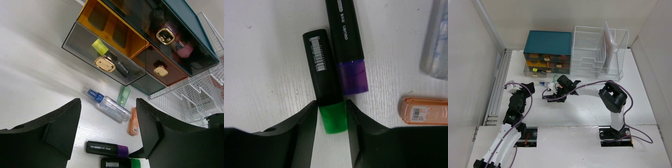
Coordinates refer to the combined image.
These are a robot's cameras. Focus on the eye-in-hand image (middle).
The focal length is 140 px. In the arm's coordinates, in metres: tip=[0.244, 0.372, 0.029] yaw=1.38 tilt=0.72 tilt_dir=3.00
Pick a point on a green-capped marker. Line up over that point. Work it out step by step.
Green-capped marker: pixel (324, 80)
Where the gripper would land: (331, 102)
Gap right in the image ≈ -0.006 m
Gap up in the image ≈ 0.024 m
Image right, in the arm's axes = (cos(yaw), sin(yaw)) = (cos(1.38), sin(1.38)) = (0.190, 0.982)
Image up, in the arm's axes = (-sin(yaw), cos(yaw)) = (-0.982, 0.190)
Move = gap right * image right + gap up * image up = -0.006 * (0.190, 0.982) + 0.024 * (-0.982, 0.190) = (-0.025, -0.001) m
Target = tip + move = (0.244, 0.372) + (-0.025, -0.001) = (0.219, 0.371) m
Distance to move = sqrt((-0.025)^2 + (-0.001)^2) = 0.025 m
Lined up already (within 0.02 m)? 0.025 >= 0.02, so no
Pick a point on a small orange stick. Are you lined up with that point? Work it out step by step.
Small orange stick: pixel (425, 111)
Where the gripper would land: (331, 102)
Gap right in the image ≈ 0.093 m
Gap up in the image ≈ -0.006 m
Image right, in the arm's axes = (cos(yaw), sin(yaw)) = (cos(1.38), sin(1.38)) = (0.190, 0.982)
Image up, in the arm's axes = (-sin(yaw), cos(yaw)) = (-0.982, 0.190)
Move = gap right * image right + gap up * image up = 0.093 * (0.190, 0.982) + (-0.006) * (-0.982, 0.190) = (0.024, 0.090) m
Target = tip + move = (0.244, 0.372) + (0.024, 0.090) = (0.268, 0.462) m
Distance to move = sqrt(0.024^2 + 0.090^2) = 0.093 m
Lined up (within 0.02 m)? 0.093 >= 0.02, so no
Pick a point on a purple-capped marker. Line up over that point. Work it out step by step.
Purple-capped marker: pixel (346, 45)
Where the gripper would land: (331, 102)
Gap right in the image ≈ 0.016 m
Gap up in the image ≈ 0.057 m
Image right, in the arm's axes = (cos(yaw), sin(yaw)) = (cos(1.38), sin(1.38)) = (0.190, 0.982)
Image up, in the arm's axes = (-sin(yaw), cos(yaw)) = (-0.982, 0.190)
Move = gap right * image right + gap up * image up = 0.016 * (0.190, 0.982) + 0.057 * (-0.982, 0.190) = (-0.053, 0.027) m
Target = tip + move = (0.244, 0.372) + (-0.053, 0.027) = (0.191, 0.399) m
Distance to move = sqrt((-0.053)^2 + 0.027^2) = 0.059 m
Lined up already (within 0.02 m)? 0.059 >= 0.02, so no
